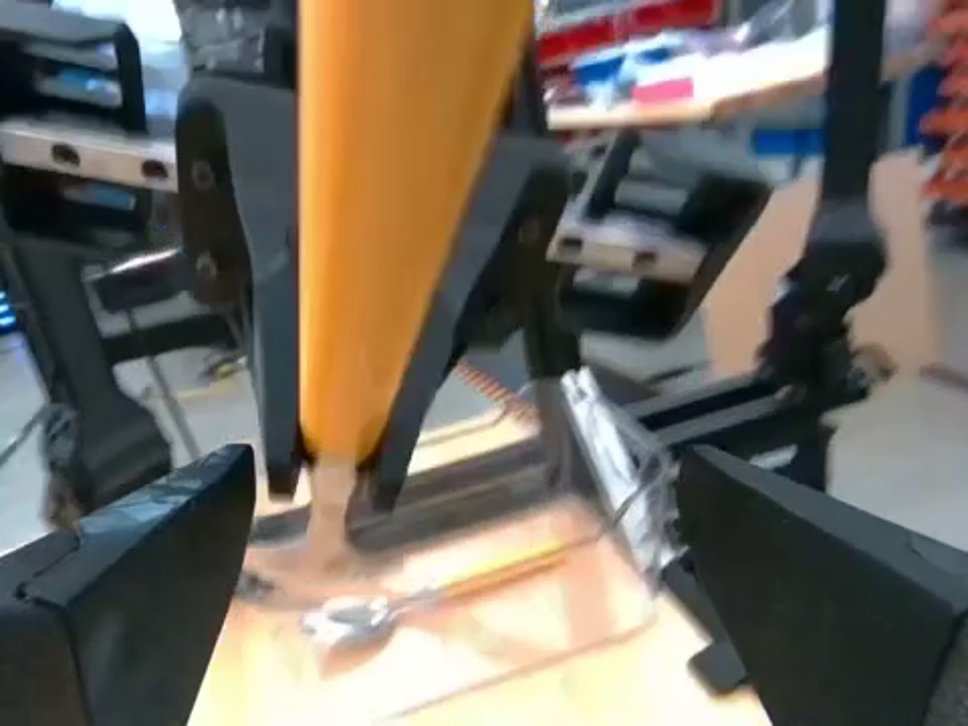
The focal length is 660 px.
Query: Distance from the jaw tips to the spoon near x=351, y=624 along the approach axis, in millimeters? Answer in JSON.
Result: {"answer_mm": 269}
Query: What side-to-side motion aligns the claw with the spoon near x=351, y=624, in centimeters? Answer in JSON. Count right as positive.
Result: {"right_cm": -5.0}
